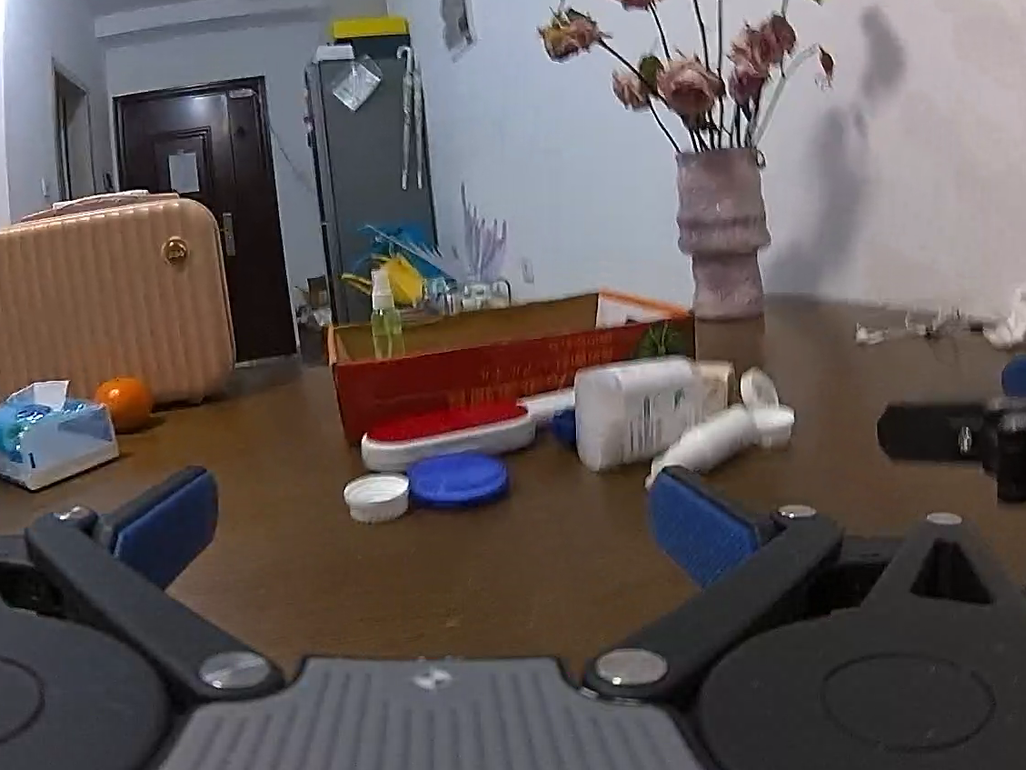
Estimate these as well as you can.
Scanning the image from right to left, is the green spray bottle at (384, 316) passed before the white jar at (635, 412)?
no
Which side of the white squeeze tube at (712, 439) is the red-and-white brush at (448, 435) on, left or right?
left
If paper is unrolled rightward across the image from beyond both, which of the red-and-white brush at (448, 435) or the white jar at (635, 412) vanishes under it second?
the white jar
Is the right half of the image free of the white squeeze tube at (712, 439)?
no
